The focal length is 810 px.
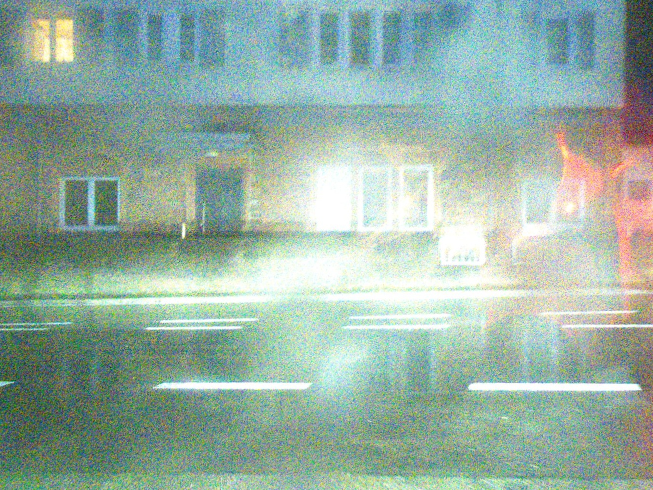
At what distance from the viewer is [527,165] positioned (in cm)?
1932

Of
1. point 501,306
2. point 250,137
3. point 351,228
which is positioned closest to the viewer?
point 501,306

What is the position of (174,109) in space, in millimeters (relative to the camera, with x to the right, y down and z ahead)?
(-3675, -3149, 20006)

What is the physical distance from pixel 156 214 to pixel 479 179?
26.0 ft

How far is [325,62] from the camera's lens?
1944cm

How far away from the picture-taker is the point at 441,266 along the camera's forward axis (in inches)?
654

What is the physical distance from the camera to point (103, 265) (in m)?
17.3

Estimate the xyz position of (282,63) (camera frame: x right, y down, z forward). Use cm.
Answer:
(-104, -412, 1938)

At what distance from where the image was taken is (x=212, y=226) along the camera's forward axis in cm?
2019

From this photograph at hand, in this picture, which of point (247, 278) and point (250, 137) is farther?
point (250, 137)

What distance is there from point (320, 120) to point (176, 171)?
3.73 m

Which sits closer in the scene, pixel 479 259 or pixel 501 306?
pixel 501 306

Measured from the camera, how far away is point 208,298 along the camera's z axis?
16.2 metres

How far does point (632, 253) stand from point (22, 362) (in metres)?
14.6

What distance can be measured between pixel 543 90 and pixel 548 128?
2.93ft

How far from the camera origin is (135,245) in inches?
676

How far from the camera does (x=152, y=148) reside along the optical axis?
20.3 m

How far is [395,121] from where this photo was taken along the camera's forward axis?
1935cm

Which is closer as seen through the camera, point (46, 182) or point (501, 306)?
point (501, 306)

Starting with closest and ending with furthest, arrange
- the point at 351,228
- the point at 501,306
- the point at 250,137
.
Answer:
the point at 501,306
the point at 250,137
the point at 351,228

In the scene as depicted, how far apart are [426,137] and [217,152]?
16.3 feet

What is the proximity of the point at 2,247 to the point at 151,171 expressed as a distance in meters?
4.08

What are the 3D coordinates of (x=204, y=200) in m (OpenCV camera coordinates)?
(-2.98, -1.04, 20.17)
